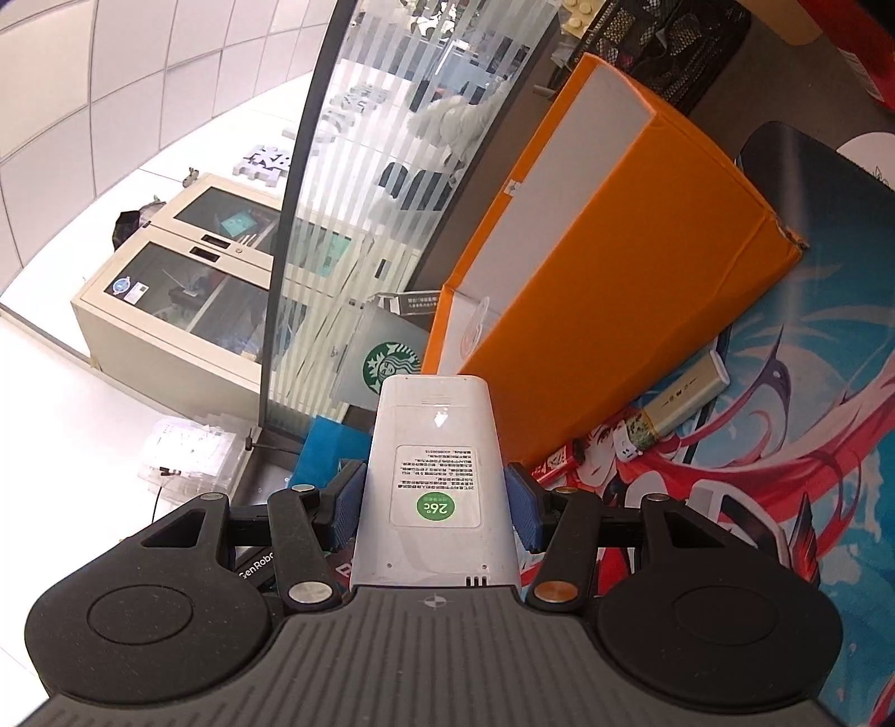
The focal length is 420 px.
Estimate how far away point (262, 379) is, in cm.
94.1
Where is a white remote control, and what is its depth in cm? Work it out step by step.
Pixel: (437, 480)
Endpoints: (366, 479), (505, 483)
Size in pixels = √((505 − 366)² + (483 − 479)²) = 139 px
True size ≈ 4.1 cm
Distance from the camera = focal length × true size ÷ size in pixels = 420 × 4.1 ÷ 139 = 12.4 cm
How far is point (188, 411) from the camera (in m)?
1.25
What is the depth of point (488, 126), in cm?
41.9
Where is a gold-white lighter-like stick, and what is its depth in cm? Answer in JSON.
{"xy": [671, 407], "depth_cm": 19.0}
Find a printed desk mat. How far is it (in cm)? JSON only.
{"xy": [783, 364], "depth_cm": 13.5}
